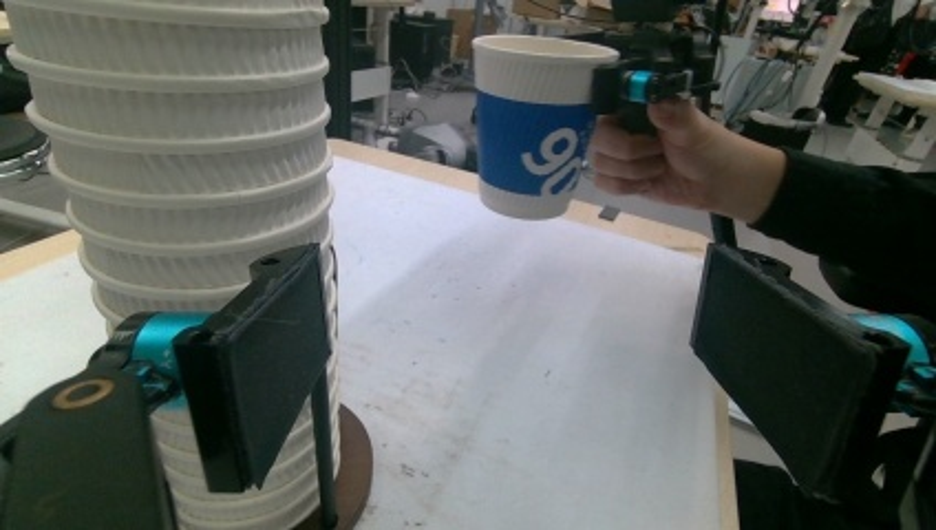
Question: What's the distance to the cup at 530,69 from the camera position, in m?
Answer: 0.236 meters

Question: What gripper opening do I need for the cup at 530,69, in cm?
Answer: 6.4 centimeters

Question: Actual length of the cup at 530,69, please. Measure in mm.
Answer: 113 millimeters

